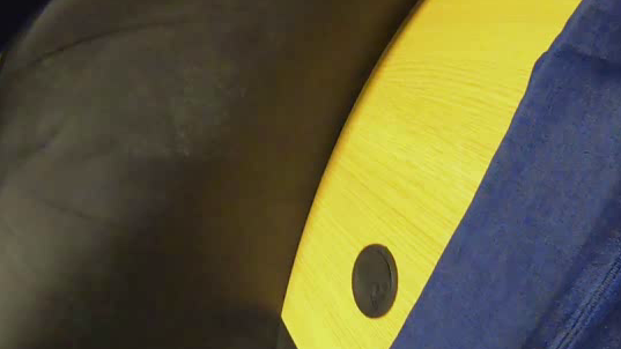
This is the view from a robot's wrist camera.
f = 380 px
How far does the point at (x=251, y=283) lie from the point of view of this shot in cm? I'd say 37.5 centimetres.
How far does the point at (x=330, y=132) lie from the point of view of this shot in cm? I'd say 34.9 centimetres.
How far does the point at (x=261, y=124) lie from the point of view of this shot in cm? I'd say 32.6 centimetres.
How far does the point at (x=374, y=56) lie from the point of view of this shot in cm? I'd say 33.1 centimetres.
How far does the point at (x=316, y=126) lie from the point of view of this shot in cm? I'd say 34.2 centimetres.
